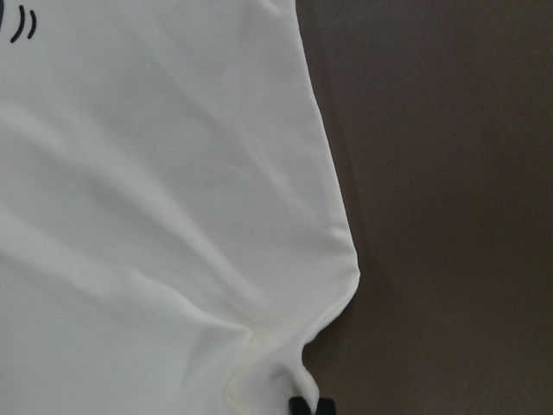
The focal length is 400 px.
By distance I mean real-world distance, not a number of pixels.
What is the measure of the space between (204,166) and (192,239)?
4.0cm

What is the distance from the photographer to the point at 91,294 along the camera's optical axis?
0.722ft

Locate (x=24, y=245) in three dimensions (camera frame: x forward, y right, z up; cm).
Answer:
(22.3, -14.2, -2.2)

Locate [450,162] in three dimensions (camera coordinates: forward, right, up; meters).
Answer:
(0.203, 0.088, 0.022)

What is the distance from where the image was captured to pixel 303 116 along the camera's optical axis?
0.210 meters

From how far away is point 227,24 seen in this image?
0.705 feet

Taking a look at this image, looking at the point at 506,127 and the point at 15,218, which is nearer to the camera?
the point at 506,127

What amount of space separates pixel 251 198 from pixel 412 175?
0.276ft

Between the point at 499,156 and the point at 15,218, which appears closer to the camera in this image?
the point at 499,156

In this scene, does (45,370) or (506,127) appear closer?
(506,127)

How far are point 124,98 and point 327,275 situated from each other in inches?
5.74

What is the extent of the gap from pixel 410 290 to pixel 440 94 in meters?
0.101

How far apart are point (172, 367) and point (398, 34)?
21.3 cm

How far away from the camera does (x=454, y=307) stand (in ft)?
0.664

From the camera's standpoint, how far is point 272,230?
0.210 meters

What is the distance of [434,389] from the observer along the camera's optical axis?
0.203 m

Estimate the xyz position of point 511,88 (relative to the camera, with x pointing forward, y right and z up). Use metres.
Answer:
(0.201, 0.118, 0.059)

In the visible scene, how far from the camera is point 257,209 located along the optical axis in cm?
21.2

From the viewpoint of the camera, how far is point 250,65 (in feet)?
0.700

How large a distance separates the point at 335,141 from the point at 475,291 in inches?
4.10

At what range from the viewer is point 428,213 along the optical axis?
0.670ft
